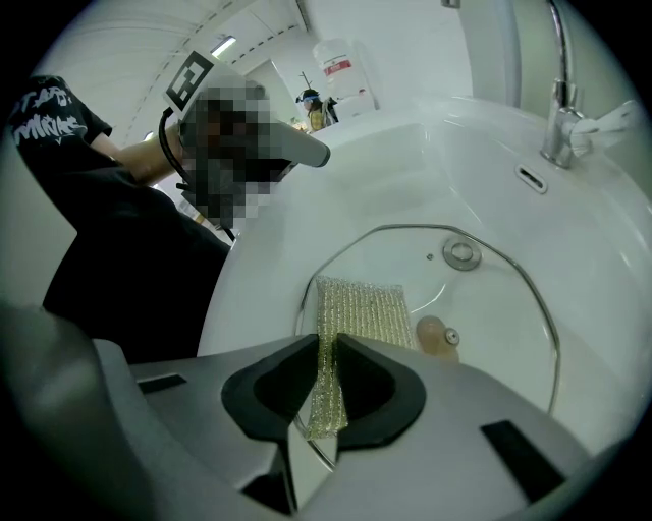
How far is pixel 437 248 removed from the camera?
22.7 cm

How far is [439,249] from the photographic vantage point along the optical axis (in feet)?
0.736

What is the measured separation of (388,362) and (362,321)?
62 millimetres

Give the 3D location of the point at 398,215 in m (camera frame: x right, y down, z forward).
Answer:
(0.145, -0.091, 0.293)

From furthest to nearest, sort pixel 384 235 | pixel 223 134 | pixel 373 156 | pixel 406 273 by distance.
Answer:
pixel 373 156
pixel 384 235
pixel 406 273
pixel 223 134

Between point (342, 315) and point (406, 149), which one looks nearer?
point (342, 315)

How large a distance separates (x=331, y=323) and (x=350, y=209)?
0.937 ft

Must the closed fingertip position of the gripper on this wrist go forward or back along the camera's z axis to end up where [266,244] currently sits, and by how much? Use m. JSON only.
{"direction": "forward", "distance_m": 0.067}

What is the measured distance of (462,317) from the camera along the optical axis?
0.156 m

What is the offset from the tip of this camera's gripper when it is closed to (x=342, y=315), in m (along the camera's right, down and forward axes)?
(0.020, -0.004, 0.022)

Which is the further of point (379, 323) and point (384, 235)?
point (384, 235)

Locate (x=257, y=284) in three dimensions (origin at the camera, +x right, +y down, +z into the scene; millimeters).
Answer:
(-69, 24, 141)

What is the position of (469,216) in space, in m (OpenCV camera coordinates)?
(0.261, -0.080, 0.220)

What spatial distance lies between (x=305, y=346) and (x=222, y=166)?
18.7 centimetres

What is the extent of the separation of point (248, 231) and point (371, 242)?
0.687ft

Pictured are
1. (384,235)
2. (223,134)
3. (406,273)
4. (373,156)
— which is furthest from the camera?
(373,156)

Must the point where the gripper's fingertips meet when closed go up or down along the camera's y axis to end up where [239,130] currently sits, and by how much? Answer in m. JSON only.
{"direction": "up", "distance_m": 0.169}

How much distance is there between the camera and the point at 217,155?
0.391ft

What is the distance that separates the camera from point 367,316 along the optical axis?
5.16 inches

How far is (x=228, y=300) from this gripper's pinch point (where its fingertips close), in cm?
8.5

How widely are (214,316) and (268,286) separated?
0.189ft

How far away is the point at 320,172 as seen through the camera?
0.362 metres

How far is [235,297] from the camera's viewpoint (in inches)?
4.96

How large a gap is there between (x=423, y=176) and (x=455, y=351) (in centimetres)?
36.8

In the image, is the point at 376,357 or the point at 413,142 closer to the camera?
the point at 376,357

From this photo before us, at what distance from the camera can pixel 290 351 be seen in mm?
79

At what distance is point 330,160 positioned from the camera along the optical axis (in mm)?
348
